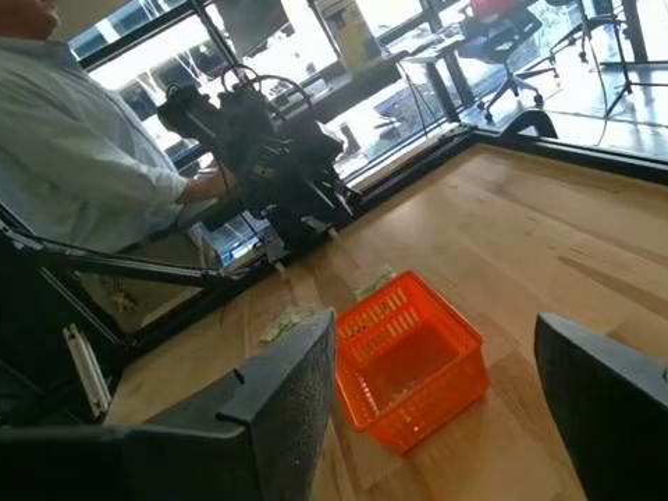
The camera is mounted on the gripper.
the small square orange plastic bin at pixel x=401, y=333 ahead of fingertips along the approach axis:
31 cm
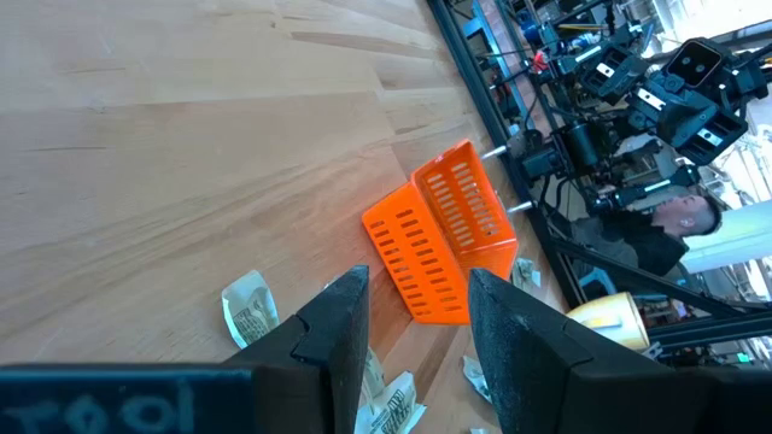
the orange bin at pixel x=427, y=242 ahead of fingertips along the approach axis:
13 cm
